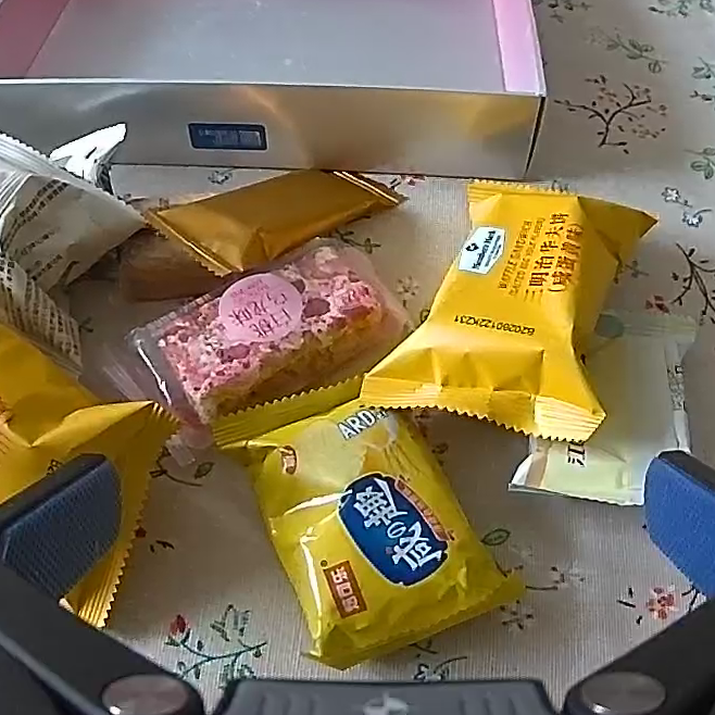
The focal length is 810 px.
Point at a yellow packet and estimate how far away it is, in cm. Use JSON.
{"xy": [374, 540], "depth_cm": 21.2}
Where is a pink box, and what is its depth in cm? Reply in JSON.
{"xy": [289, 25], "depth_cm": 40.4}
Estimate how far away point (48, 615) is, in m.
0.07
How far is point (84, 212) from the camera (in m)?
0.27
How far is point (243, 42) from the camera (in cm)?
39.2
